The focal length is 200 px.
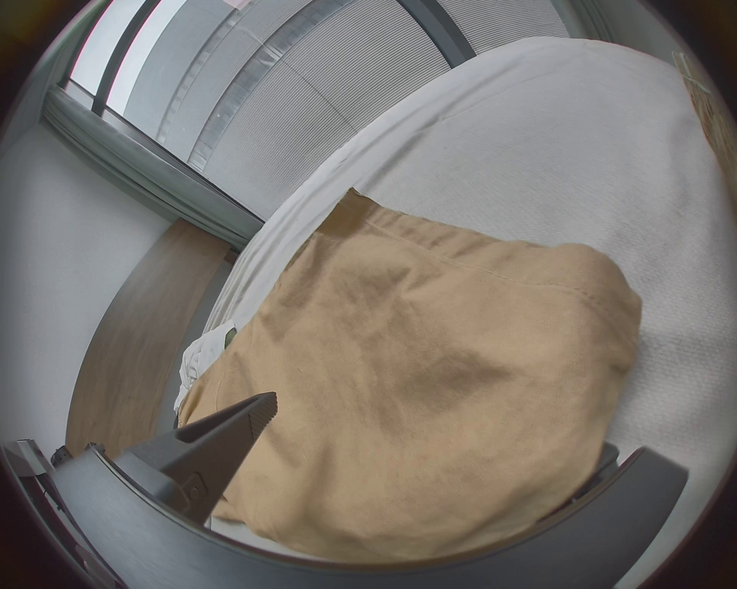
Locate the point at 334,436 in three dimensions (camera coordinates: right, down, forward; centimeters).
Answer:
(-1.7, 7.3, 8.8)

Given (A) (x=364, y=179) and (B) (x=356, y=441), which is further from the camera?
(A) (x=364, y=179)

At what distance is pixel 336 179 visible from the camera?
1.239ft

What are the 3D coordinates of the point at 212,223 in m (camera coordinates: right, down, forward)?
(-0.902, -0.419, 0.940)

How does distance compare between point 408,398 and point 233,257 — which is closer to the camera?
point 408,398

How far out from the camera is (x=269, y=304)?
204 millimetres

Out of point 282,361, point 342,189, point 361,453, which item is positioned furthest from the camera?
point 342,189

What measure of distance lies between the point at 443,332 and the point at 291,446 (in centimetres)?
11.3

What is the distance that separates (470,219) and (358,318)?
9.3cm

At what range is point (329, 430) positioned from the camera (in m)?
0.092

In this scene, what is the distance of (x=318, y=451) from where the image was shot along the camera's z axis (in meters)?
0.089

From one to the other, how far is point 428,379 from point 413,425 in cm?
2.0

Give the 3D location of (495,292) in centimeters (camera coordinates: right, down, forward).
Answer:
(5.4, -0.1, 7.4)

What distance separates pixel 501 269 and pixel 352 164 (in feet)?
1.297

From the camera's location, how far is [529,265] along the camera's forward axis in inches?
2.75

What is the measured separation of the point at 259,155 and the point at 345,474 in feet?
4.045

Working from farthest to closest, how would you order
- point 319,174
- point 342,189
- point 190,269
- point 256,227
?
point 256,227 > point 190,269 > point 319,174 > point 342,189

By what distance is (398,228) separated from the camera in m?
0.147

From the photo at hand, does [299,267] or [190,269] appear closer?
[299,267]

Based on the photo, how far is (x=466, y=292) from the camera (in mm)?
83

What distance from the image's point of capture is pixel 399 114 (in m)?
0.410

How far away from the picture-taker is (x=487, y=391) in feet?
0.194

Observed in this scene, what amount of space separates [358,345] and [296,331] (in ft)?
0.256
